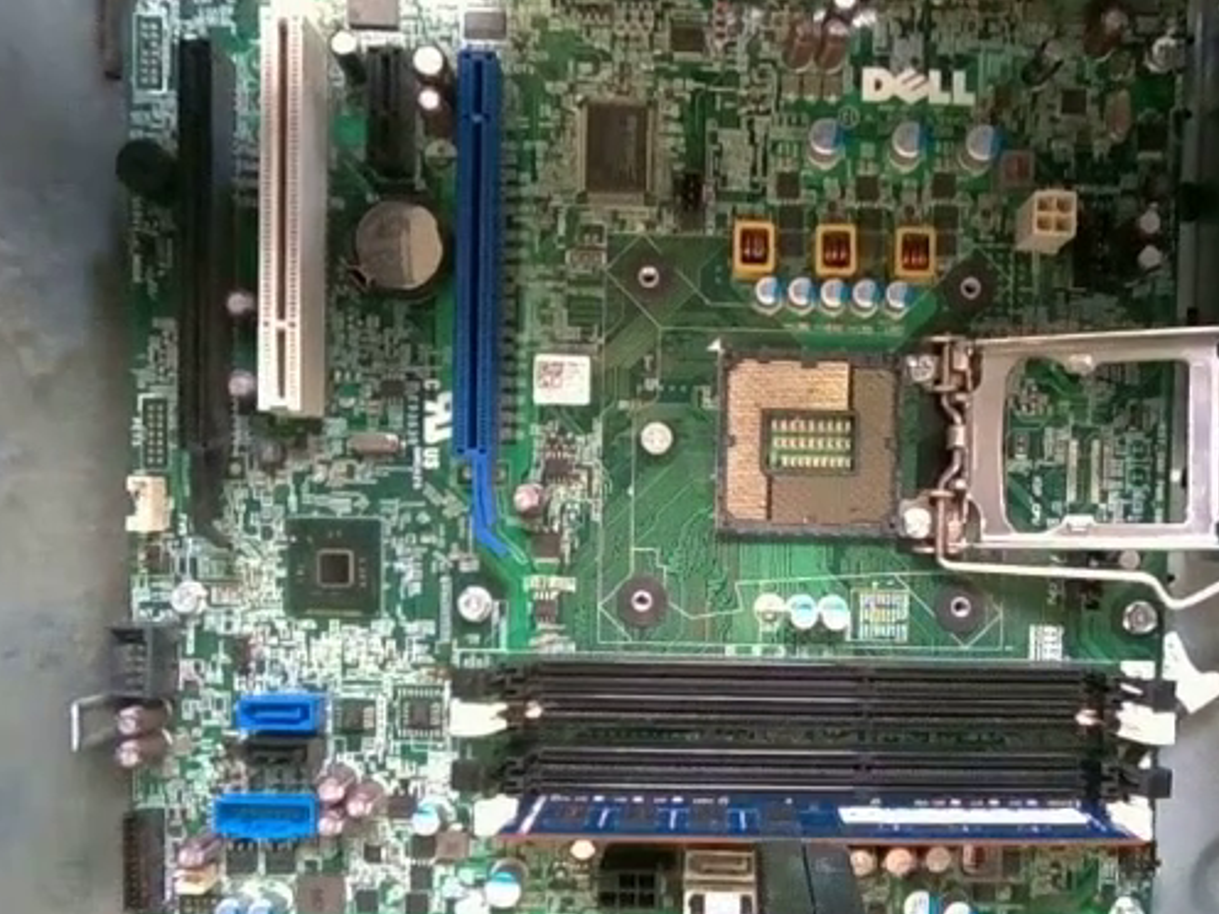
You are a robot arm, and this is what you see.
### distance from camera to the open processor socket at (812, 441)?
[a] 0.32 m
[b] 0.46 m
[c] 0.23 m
[c] 0.23 m

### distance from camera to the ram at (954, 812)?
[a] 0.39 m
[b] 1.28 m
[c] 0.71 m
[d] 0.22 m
[d] 0.22 m

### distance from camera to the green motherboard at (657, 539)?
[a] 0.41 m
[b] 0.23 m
[b] 0.23 m

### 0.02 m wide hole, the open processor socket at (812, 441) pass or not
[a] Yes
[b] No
[b] No

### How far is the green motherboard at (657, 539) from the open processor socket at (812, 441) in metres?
0.04 m

